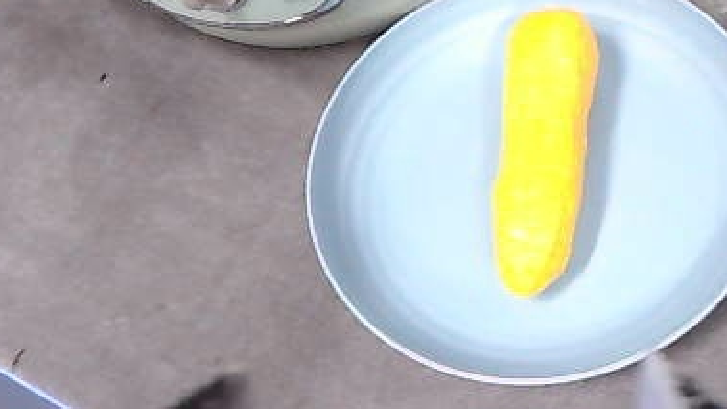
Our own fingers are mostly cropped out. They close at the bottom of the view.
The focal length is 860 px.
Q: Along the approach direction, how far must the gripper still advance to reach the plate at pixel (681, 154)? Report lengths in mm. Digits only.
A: 244
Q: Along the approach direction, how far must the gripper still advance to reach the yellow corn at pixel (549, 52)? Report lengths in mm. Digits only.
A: 256
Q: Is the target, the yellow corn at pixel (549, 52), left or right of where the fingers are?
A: right
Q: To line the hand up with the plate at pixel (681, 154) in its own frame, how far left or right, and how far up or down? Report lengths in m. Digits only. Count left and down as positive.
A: (-0.100, 0.035)
